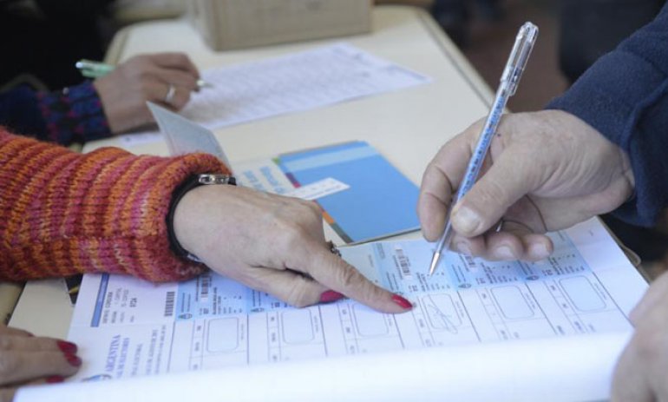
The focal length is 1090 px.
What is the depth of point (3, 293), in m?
0.623
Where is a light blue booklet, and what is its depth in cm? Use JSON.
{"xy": [317, 178], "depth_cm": 72.9}
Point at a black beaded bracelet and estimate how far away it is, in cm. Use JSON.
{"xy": [178, 198], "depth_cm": 62.0}
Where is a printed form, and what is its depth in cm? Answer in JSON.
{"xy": [346, 324], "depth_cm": 57.4}
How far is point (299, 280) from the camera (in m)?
0.589
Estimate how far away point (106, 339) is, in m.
0.571
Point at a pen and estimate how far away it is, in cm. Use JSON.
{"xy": [490, 125], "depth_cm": 61.9}
